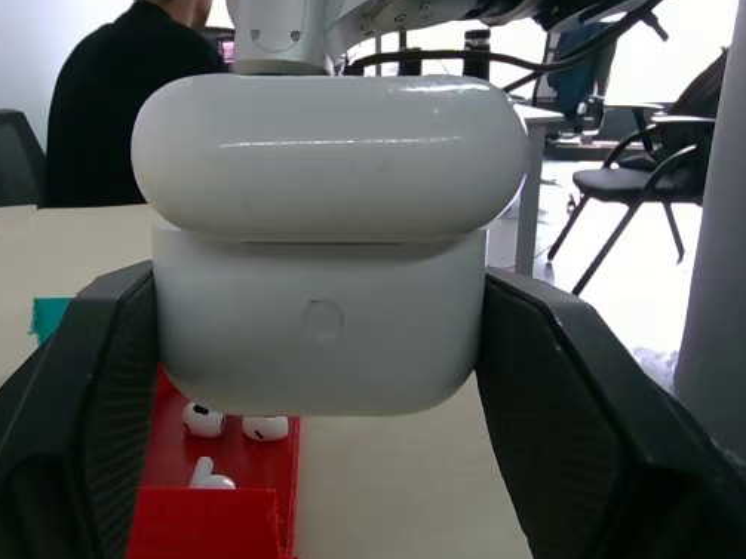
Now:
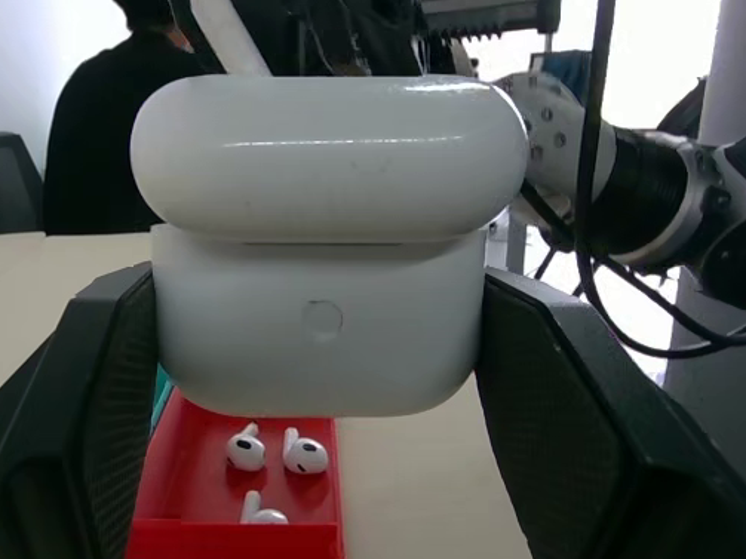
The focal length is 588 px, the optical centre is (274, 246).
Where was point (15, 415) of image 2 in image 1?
on the gripper
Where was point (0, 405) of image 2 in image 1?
on the gripper
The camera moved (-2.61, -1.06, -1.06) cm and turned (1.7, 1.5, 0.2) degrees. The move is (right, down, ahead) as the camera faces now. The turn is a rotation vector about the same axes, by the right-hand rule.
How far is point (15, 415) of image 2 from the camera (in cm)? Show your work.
Same point in image 1: it moves with the camera, so can't triangulate
Depth ≈ 6.3 cm
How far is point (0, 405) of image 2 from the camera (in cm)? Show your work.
Same point in image 1: it moves with the camera, so can't triangulate
Depth ≈ 6.5 cm
